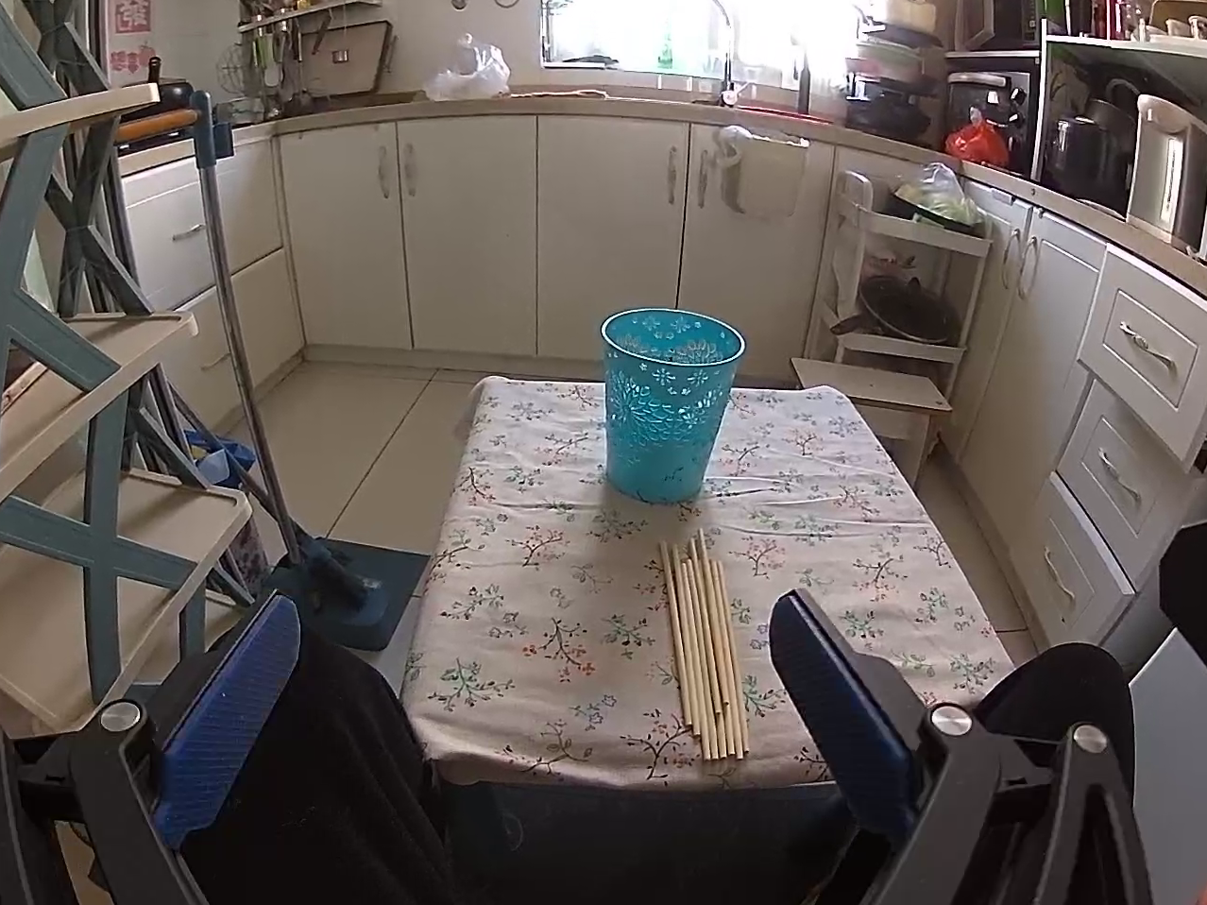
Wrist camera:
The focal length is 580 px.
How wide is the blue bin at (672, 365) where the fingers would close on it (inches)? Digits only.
4.4

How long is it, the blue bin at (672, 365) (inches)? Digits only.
7.8

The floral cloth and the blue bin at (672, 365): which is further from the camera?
blue bin

